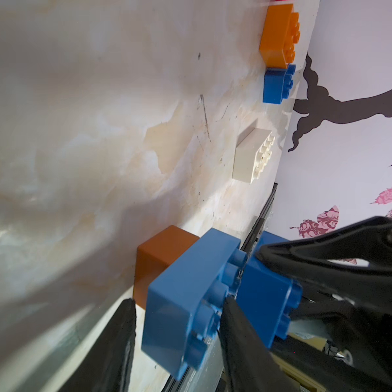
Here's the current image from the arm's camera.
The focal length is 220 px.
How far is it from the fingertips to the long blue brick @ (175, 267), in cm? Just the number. 2.0
